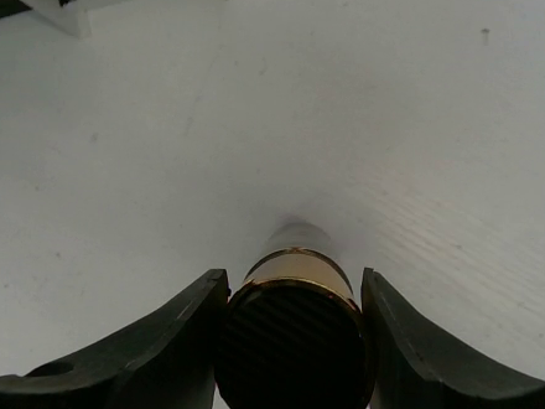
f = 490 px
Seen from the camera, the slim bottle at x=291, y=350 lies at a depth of 12 cm.
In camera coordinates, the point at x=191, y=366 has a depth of 11 cm.
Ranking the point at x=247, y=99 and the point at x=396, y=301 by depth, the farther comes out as the point at x=247, y=99.
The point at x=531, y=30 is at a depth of 29 cm.
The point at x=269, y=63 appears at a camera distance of 32 cm.
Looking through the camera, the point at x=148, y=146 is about 33 cm away.
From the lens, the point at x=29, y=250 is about 34 cm away.
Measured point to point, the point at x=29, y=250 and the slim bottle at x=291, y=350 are 28 cm apart.
